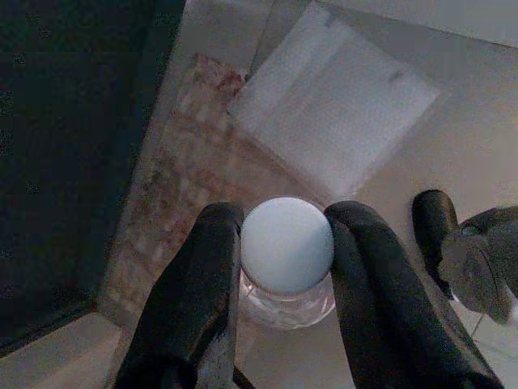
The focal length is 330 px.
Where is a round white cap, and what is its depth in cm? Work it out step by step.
Location: (286, 235)
Edges: (287, 197), (287, 292)
Size in pixels = 292 - 197 = 95 px
Real size ~ 2.5 cm
Distance = focal length * real size / size in pixels = 330 * 2.5 / 95 = 8.7 cm
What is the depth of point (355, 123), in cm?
61.2
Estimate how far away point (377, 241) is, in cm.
7.1
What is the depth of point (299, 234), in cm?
8.7
